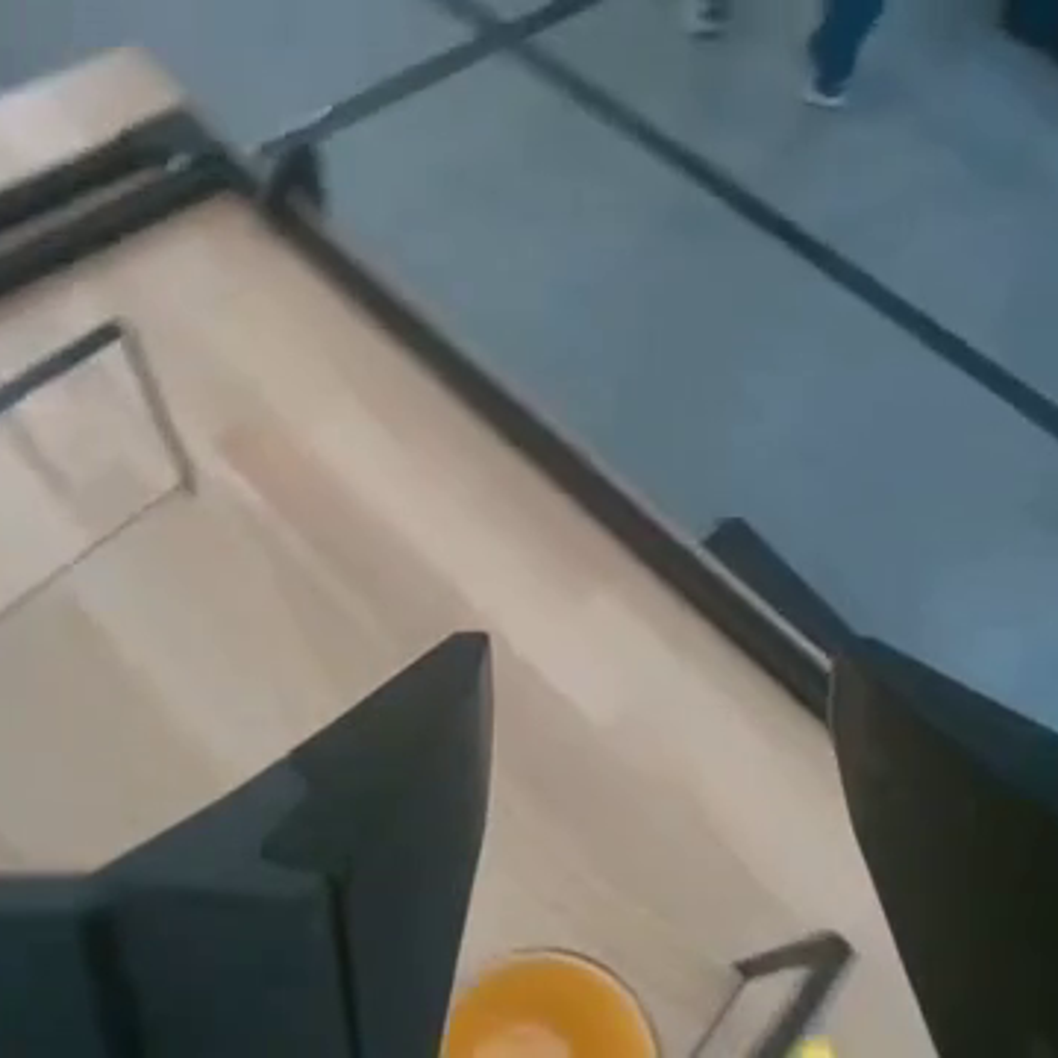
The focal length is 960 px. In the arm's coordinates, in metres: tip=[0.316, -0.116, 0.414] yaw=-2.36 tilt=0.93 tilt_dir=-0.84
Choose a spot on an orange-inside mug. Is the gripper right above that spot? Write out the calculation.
Orange-inside mug: pixel (548, 1009)
Spot straight below the gripper: (558, 1014)
Offset right in the image ≈ -0.003 m
Offset up in the image ≈ 0.003 m
Image right, in the arm's axes = (cos(yaw), sin(yaw)) = (cos(-2.36), sin(-2.36)) = (-0.710, -0.704)
Image up, in the arm's axes = (-sin(yaw), cos(yaw)) = (0.704, -0.710)
Move = offset right × image right + offset up × image up = -0.003 × (-0.710, -0.704) + 0.003 × (0.704, -0.710) = (0.004, 0.000) m
New position = tip + move = (0.316, -0.116) + (0.004, 0.000) = (0.320, -0.116) m
Length of the move = √(0.004² + 0.000²) = 0.004 m
Lined up (within 0.02 m)? 0.004 < 0.02, so yes
